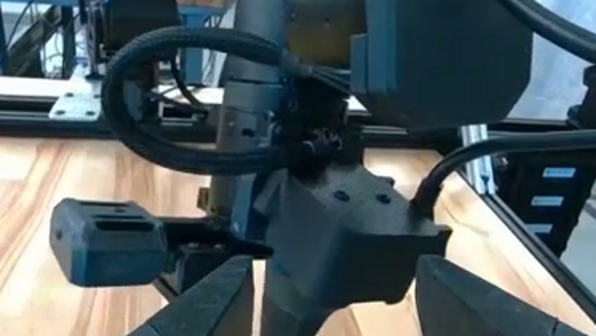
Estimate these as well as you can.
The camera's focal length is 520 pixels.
Query: What depth would a depth sensor at the camera report for the point at (529, 215)?
Result: 68 cm.
Query: Depth to the point at (270, 156), please.
Result: 19 cm.
Query: The point at (425, 23) is how far from the camera?
Result: 15 cm.
Query: Taking depth into account, what's the distance between the point at (270, 156) and the point at (237, 136)?
Result: 3 cm.
Query: In this image, which is closer: the point at (484, 42) or the point at (237, 136)?
Result: The point at (484, 42).
